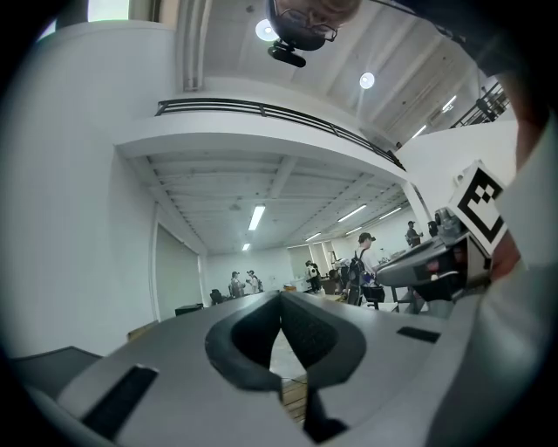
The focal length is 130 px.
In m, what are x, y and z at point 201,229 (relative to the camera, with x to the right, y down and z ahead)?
(-2.193, 0.150, 3.435)

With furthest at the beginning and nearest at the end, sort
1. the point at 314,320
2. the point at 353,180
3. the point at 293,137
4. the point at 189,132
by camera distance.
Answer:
1. the point at 353,180
2. the point at 293,137
3. the point at 189,132
4. the point at 314,320

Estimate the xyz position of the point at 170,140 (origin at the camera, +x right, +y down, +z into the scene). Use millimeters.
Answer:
(-1154, -895, 1018)

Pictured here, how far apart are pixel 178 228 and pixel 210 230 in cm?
103.5

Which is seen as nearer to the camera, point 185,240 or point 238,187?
point 238,187

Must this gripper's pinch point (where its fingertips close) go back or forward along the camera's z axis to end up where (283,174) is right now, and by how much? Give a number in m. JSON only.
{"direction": "forward", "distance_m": 1.858}

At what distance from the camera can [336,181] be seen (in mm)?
2719

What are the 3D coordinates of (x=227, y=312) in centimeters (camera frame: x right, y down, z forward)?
(-3.1, 5.5, 6.9)

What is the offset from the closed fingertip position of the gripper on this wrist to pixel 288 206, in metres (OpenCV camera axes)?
(0.232, -0.497, 3.187)

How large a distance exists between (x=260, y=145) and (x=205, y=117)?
74.7 cm

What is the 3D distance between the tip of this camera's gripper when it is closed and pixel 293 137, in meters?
1.719

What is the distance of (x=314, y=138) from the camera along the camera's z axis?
1.556 m

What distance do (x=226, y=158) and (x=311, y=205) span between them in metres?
2.439

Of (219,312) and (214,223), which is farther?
(214,223)

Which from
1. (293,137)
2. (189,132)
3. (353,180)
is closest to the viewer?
(189,132)

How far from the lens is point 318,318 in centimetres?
6.4

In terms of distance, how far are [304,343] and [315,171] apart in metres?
2.601

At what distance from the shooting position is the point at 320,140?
1.588m

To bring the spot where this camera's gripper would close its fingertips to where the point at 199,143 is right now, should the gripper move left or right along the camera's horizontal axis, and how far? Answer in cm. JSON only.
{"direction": "left", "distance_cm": 87.9}

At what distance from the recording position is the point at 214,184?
215.3 cm

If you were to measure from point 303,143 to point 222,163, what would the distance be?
1216 millimetres

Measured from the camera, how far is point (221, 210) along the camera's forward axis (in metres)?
2.903

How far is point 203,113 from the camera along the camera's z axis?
116.2cm

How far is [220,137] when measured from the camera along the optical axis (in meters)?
1.182

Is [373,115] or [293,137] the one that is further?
[373,115]

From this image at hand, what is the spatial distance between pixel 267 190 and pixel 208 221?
1761mm

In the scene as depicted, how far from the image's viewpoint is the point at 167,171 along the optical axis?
1590mm
